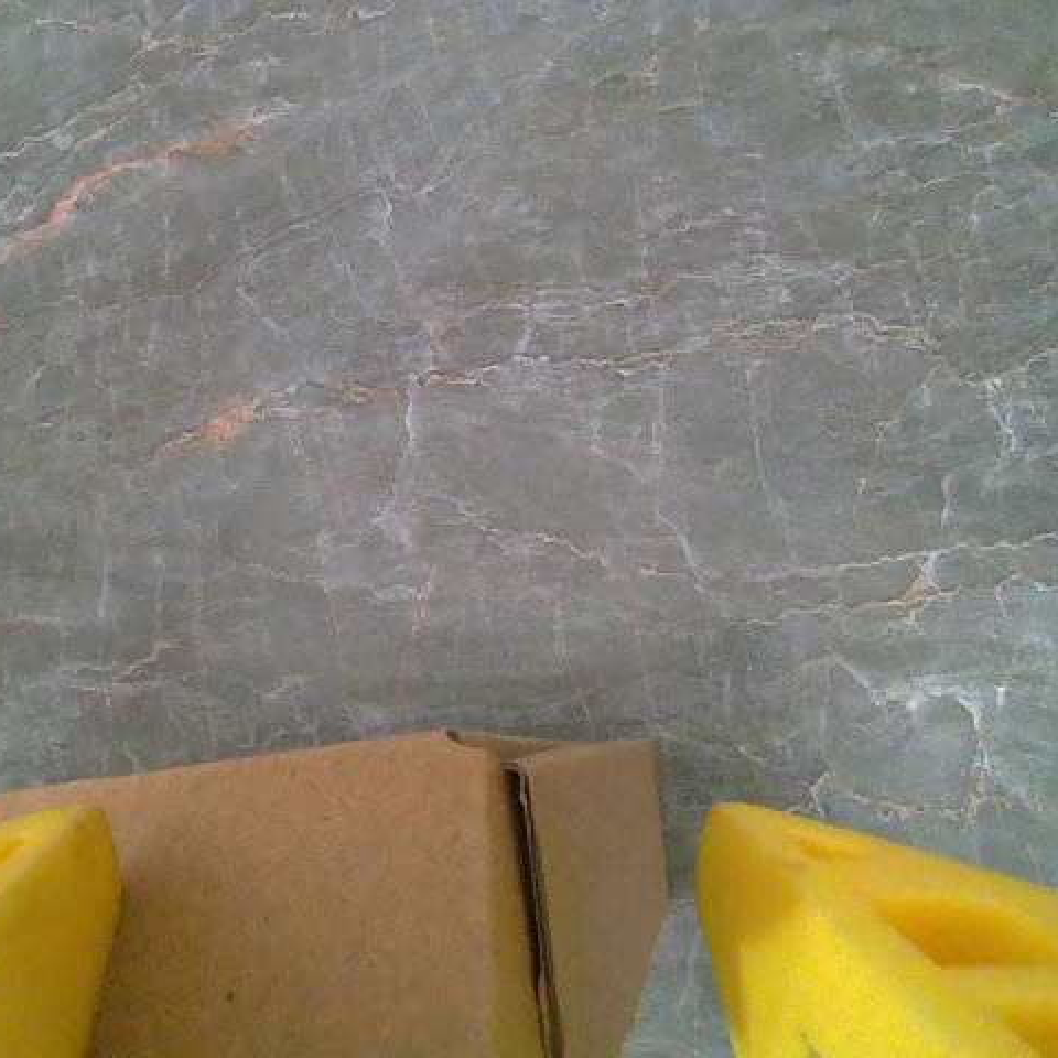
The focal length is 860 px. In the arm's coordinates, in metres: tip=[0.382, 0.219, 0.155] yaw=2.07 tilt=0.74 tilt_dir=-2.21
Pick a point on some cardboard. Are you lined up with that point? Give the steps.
Cardboard: at (441, 891)
Spot straight below the gripper: (406, 845)
Offset right in the image ≈ 0.006 m
Offset up in the image ≈ -0.003 m
Image right, in the arm's axes = (cos(yaw), sin(yaw)) = (cos(2.07), sin(2.07)) = (-0.479, 0.878)
Image up, in the arm's axes = (-sin(yaw), cos(yaw)) = (-0.878, -0.479)
Move = offset right · image right + offset up · image up = 0.006 · (-0.479, 0.878) + (-0.003) · (-0.878, -0.479) = (0.000, 0.007) m
Target = tip + move = (0.382, 0.219) + (0.000, 0.007) = (0.382, 0.226) m
Distance to move = √(0.000² + 0.007²) = 0.007 m
Lined up (within 0.02 m)? 0.007 < 0.02, so yes
